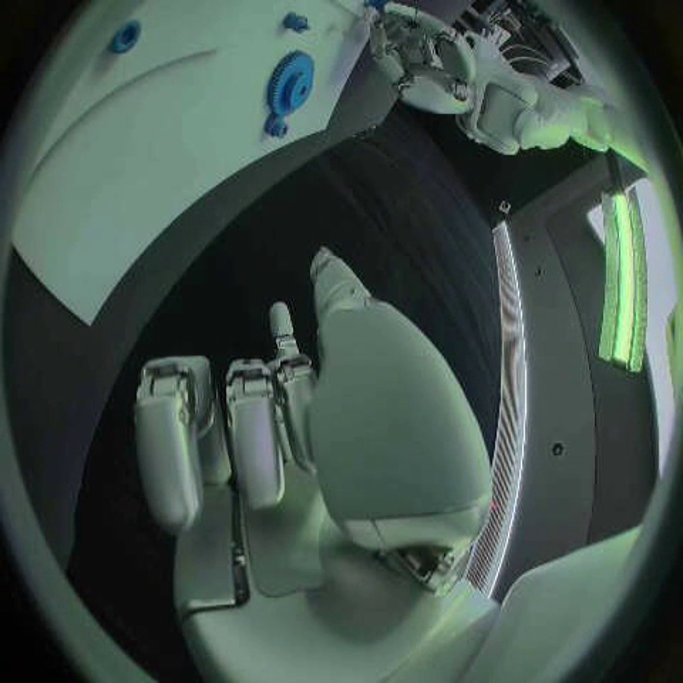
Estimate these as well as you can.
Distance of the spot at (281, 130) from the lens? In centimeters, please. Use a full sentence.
From the look of it, the spot at (281, 130) is 17.7 cm from the camera.

